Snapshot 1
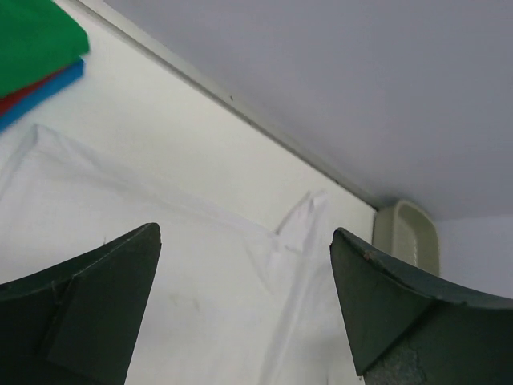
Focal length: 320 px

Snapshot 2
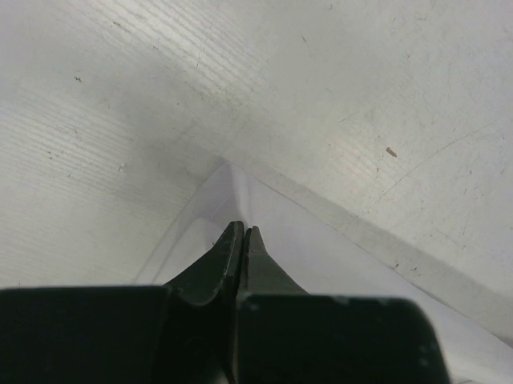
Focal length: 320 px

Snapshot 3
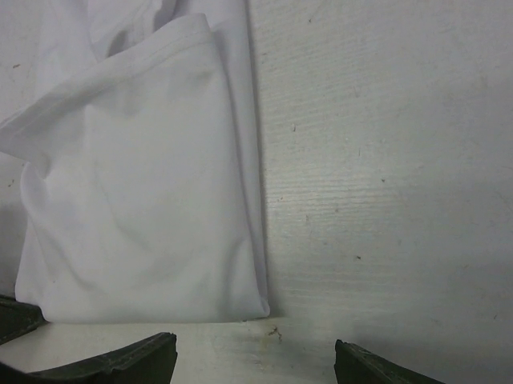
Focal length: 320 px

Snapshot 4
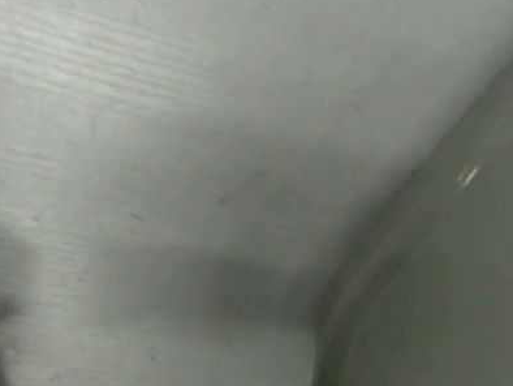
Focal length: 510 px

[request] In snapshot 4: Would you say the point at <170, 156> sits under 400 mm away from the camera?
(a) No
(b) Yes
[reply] b
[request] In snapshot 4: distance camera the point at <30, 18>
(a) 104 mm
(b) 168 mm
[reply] b
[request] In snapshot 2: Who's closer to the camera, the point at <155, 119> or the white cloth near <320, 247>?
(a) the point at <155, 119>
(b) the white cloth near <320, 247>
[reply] a
